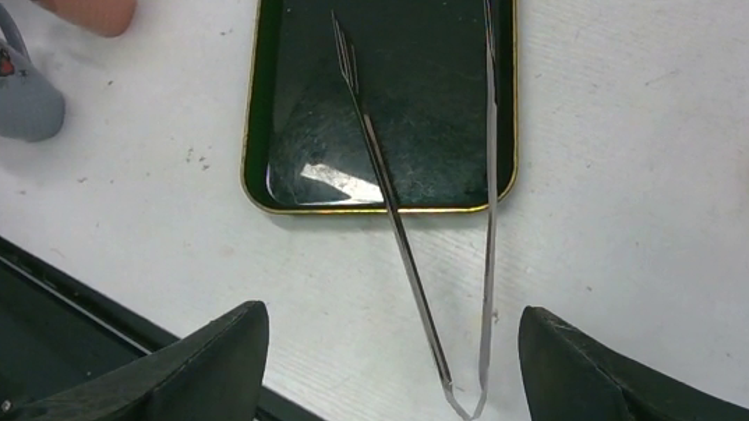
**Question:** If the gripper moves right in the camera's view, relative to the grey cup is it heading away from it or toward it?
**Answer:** away from it

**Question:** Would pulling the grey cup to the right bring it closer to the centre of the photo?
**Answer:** yes

